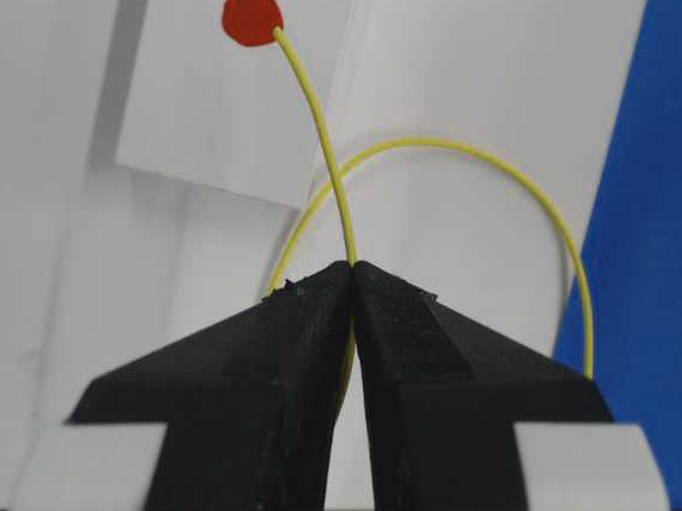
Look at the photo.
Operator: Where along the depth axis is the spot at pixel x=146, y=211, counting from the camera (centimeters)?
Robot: 23.2 cm
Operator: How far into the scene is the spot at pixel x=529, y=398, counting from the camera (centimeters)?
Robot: 7.4 cm
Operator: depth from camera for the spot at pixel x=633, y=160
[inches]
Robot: 9.8 in
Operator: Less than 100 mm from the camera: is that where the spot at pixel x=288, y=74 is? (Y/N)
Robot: N
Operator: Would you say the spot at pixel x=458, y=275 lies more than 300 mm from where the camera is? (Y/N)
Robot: N
